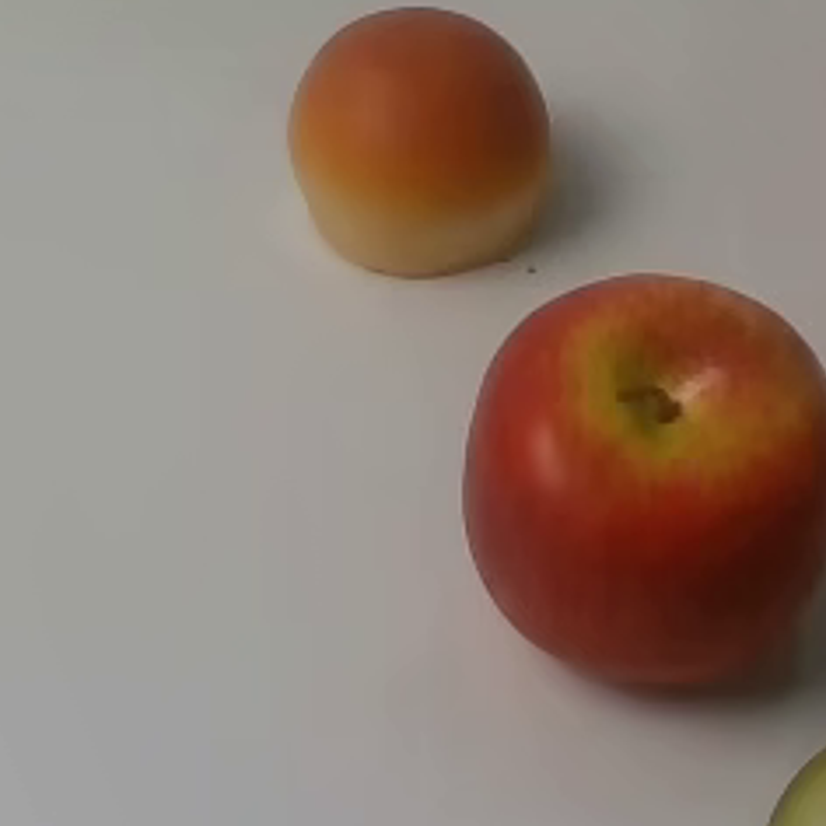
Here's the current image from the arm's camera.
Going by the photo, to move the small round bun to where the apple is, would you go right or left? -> right
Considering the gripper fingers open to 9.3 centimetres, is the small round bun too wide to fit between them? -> no
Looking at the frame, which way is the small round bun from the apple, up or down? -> up
